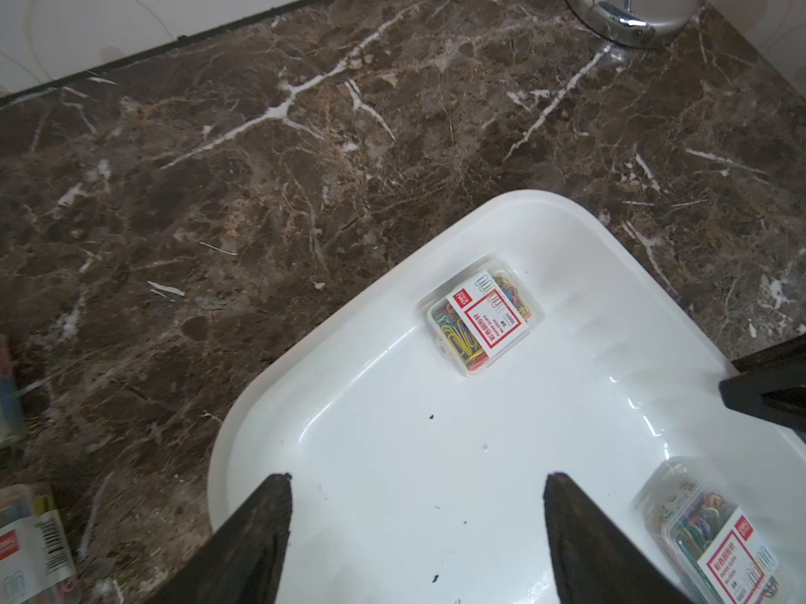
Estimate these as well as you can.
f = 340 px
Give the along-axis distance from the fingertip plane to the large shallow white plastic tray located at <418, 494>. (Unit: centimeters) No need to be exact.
8 centimeters
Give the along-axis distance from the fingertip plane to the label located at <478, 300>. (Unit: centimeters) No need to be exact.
14 centimeters
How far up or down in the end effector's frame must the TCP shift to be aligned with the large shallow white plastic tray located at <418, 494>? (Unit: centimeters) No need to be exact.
11 centimeters down
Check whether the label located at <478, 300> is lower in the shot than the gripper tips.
no
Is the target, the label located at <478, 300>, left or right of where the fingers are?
right
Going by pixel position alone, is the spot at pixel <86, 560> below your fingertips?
yes
